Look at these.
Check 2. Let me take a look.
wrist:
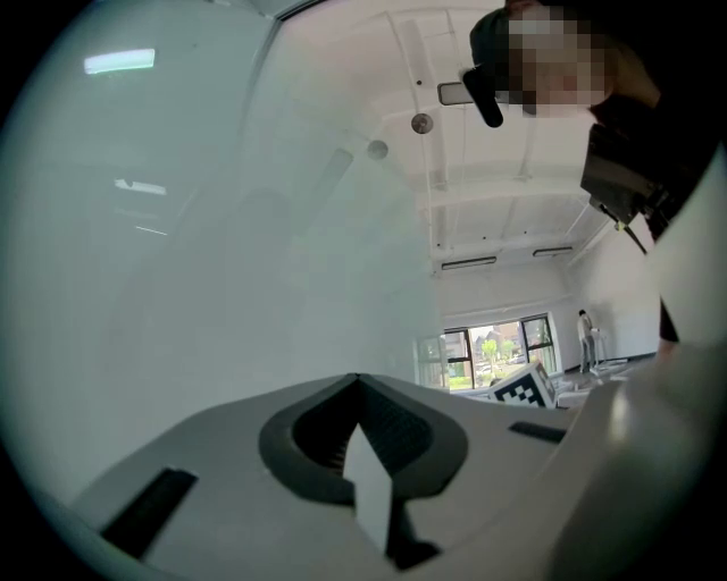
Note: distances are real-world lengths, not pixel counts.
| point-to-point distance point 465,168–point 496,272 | 3.05 metres. |
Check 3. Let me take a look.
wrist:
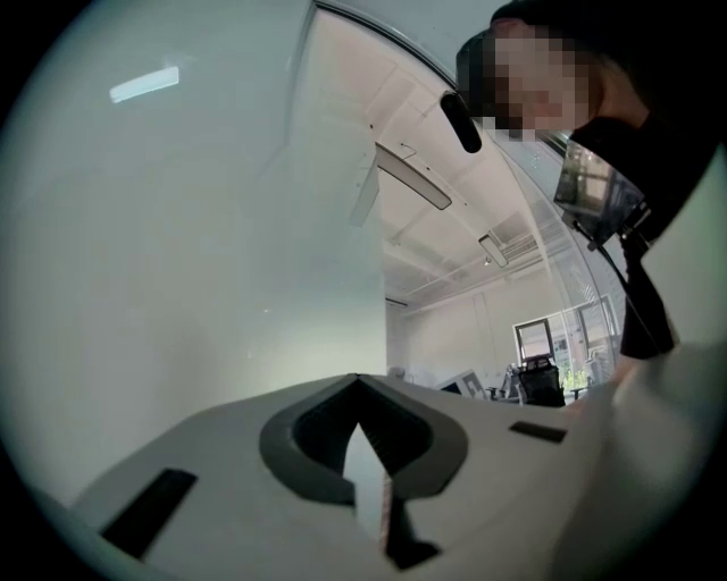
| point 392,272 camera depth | 4.50 metres. |
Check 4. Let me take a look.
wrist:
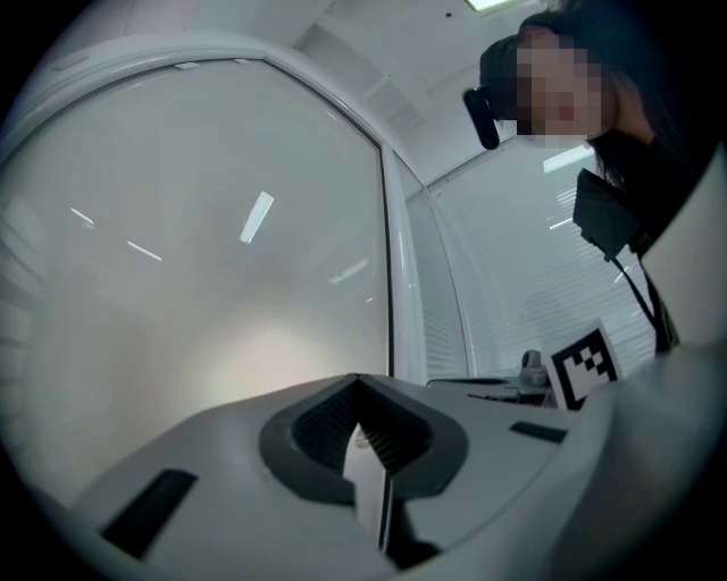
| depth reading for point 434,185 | 1.08 metres. |
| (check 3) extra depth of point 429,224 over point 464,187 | 0.72 metres. |
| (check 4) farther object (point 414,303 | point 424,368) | Point 414,303. |
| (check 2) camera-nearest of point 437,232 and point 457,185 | Point 457,185. |
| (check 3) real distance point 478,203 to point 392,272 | 2.59 metres. |
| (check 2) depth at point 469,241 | 3.34 metres. |
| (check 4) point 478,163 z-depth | 0.85 metres. |
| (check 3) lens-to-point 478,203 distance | 2.57 metres. |
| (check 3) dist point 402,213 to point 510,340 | 3.65 metres. |
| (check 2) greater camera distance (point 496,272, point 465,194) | Point 496,272. |
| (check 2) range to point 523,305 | 3.48 metres. |
